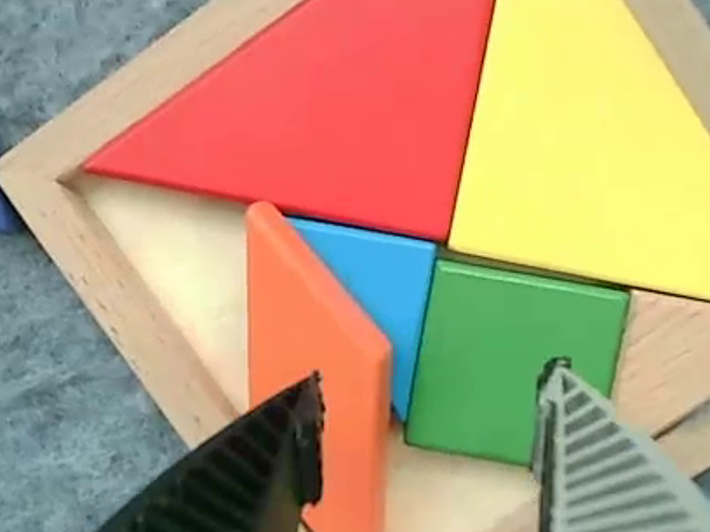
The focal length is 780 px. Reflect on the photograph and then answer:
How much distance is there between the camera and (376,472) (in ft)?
0.429

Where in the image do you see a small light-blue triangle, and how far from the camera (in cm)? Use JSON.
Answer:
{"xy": [366, 277], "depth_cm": 14.0}

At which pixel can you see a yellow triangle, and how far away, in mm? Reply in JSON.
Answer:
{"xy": [592, 164], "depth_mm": 137}

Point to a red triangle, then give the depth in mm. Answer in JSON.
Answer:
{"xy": [350, 77], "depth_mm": 138}

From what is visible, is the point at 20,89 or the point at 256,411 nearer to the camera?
the point at 256,411

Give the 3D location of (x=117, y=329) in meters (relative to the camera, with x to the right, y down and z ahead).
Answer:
(-0.044, 0.012, 0.146)

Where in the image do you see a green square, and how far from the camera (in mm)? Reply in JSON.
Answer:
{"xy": [512, 362], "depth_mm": 140}

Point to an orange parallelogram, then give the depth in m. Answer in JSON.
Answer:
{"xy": [324, 372], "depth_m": 0.132}

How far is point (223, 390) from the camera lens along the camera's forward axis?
152mm

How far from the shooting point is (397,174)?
5.47 inches

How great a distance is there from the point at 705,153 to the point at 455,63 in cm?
4.6

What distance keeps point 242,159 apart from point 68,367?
5.6cm

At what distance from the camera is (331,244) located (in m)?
0.140

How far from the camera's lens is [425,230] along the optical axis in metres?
0.139

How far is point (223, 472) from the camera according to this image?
0.337ft

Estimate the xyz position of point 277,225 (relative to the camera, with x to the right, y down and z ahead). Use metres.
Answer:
(-0.014, -0.007, 0.138)

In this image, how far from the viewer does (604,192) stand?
138 mm

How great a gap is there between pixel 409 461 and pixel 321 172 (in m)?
0.058

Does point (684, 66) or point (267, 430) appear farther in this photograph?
point (684, 66)

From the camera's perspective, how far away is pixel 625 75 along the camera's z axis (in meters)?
0.136

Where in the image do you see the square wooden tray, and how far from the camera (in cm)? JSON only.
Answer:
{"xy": [35, 179], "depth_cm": 14.5}

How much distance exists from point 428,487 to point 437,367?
2.7 cm
